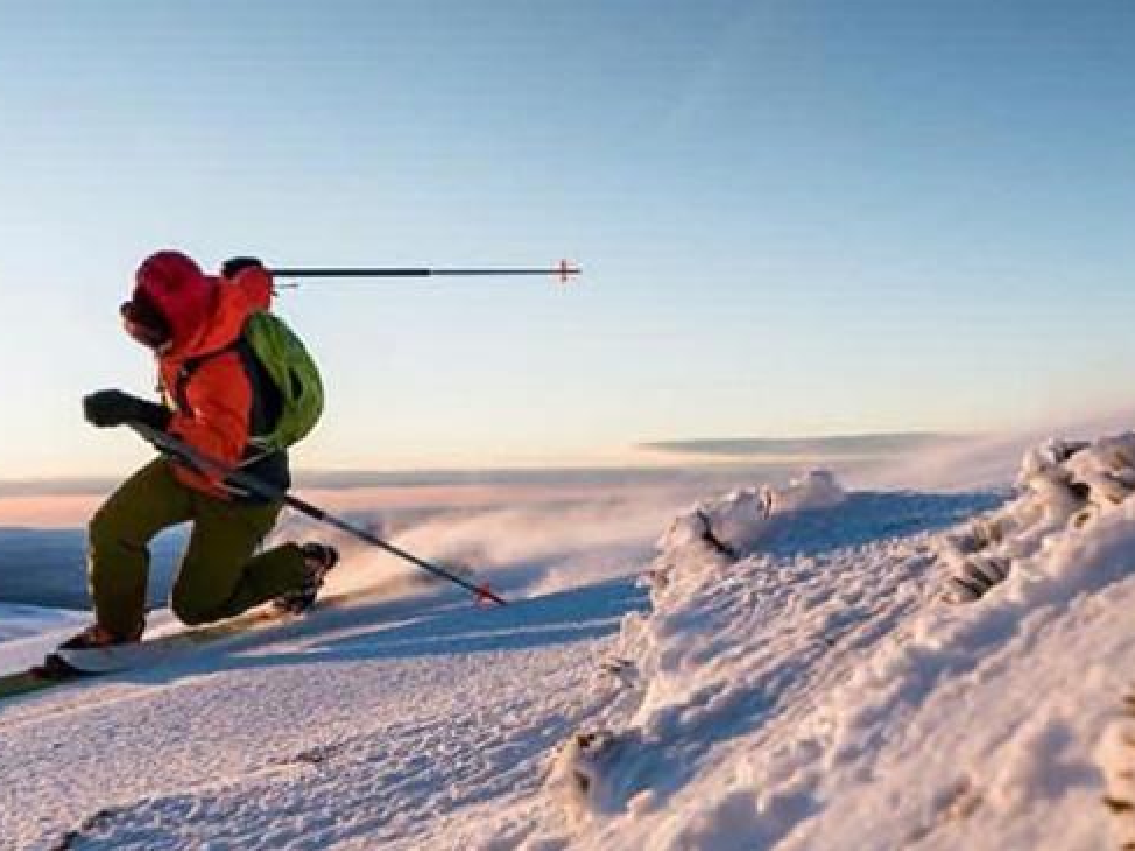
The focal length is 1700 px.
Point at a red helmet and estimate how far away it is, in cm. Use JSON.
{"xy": [168, 299], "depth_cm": 482.7}
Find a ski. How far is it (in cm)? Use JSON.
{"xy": [3, 686], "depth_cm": 500.5}
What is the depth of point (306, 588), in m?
5.609
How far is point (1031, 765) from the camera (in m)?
2.196
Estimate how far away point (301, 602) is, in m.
5.607
